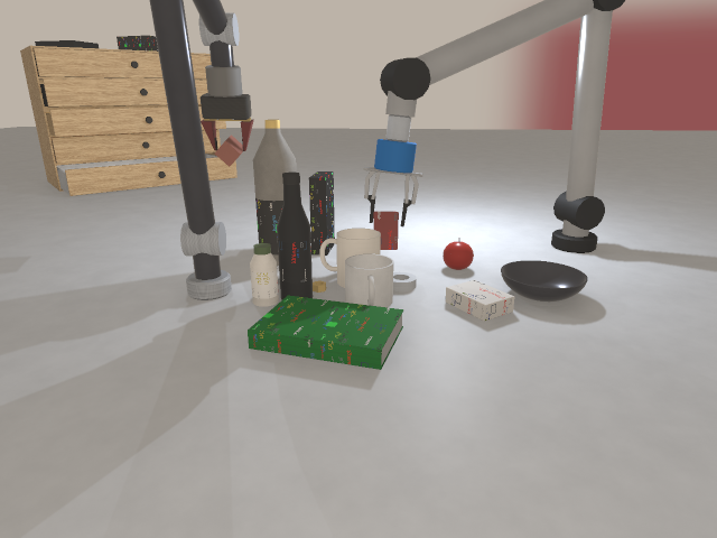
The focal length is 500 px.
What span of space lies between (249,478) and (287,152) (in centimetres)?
67.6

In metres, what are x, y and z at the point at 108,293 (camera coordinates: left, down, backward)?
(0.482, 0.046, -0.960)

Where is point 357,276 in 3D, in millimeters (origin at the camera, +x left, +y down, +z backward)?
(1, 13, -864)

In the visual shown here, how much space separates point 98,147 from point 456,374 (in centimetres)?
186.1

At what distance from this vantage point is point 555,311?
87.7 cm

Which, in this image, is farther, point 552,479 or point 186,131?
point 186,131

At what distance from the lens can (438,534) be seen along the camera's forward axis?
1.426 ft

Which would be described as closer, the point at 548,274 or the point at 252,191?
the point at 548,274

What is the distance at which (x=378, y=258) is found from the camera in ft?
3.062

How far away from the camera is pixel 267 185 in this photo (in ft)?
3.302

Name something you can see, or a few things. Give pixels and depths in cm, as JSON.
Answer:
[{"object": "card", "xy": [387, 229], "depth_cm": 109.5}, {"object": "block", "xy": [230, 150], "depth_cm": 111.7}, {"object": "book", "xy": [328, 331], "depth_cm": 73.6}]

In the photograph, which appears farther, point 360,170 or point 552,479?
point 360,170

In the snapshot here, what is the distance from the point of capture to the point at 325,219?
1.148 m

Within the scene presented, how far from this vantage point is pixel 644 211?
160.5 cm

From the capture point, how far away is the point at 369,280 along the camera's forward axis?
83.8cm

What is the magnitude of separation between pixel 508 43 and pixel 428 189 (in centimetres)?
96.8

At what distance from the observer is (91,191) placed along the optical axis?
1867 mm

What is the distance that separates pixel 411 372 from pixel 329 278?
0.391 m
